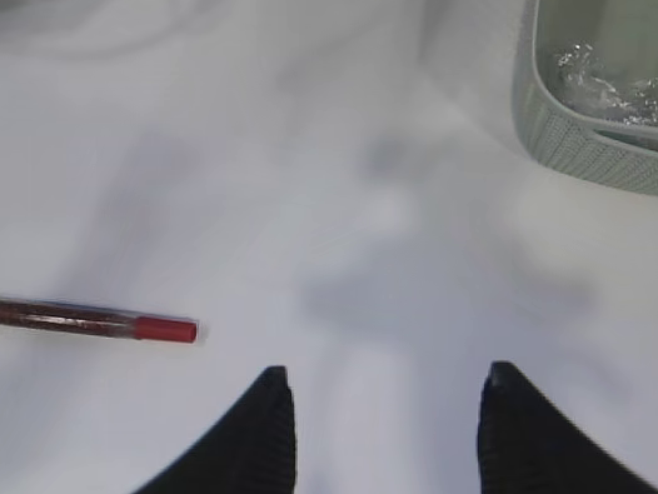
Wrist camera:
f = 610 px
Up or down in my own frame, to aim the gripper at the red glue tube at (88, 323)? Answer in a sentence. For pointing at the red glue tube at (88, 323), the required vertical shift in the gripper's frame is down.
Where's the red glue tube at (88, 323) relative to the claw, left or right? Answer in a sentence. To bring the tool in line with the red glue tube at (88, 323), nudge it left.
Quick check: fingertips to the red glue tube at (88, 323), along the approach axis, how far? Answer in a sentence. The along-axis distance from the fingertips to the red glue tube at (88, 323) works out to 8.4 in.
